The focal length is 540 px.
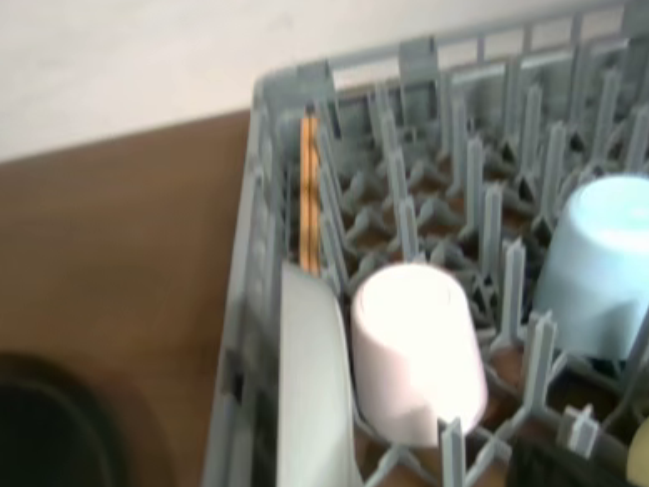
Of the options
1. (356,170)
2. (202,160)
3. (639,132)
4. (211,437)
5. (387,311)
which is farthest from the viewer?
(202,160)

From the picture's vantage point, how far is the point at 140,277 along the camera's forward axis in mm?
506

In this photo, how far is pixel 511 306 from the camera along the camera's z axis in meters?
0.36

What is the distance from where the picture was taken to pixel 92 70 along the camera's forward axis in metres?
0.66

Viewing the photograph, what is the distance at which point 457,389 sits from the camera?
0.29m

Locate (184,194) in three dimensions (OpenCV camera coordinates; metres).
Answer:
(-0.157, -0.055, 0.593)

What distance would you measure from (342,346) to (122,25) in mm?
584

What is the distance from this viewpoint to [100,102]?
689mm

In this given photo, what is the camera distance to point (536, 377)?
1.047ft

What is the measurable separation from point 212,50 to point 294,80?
175 millimetres

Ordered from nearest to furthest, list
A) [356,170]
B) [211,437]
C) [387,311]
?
[211,437]
[387,311]
[356,170]

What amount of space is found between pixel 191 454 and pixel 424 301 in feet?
0.66

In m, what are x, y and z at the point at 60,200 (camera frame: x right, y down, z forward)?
(-0.327, -0.053, 0.634)

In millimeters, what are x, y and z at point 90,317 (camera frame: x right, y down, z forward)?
(-218, 69, 479)

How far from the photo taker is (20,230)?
1.990 feet

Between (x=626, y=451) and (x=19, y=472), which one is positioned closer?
(x=626, y=451)

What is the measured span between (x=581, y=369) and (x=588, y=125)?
10.26 inches

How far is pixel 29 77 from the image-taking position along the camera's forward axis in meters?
0.66

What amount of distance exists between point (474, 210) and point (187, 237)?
10.63 inches

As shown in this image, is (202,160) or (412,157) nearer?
(412,157)

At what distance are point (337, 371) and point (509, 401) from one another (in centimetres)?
21.2

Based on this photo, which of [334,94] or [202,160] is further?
[202,160]

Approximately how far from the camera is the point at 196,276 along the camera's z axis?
1.615ft
